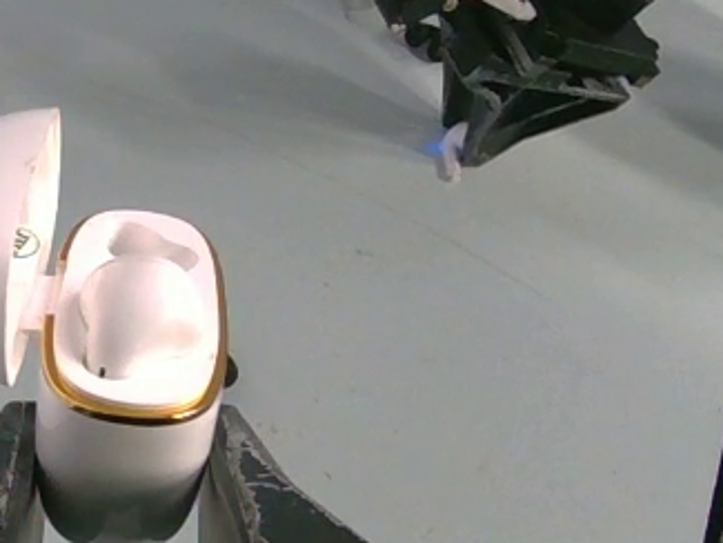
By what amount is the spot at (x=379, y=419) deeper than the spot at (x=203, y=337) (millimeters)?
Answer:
300
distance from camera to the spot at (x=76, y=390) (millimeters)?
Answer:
104
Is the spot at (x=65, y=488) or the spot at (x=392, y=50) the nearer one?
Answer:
spot at (x=65, y=488)
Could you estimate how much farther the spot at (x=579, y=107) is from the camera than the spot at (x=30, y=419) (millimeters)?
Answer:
332
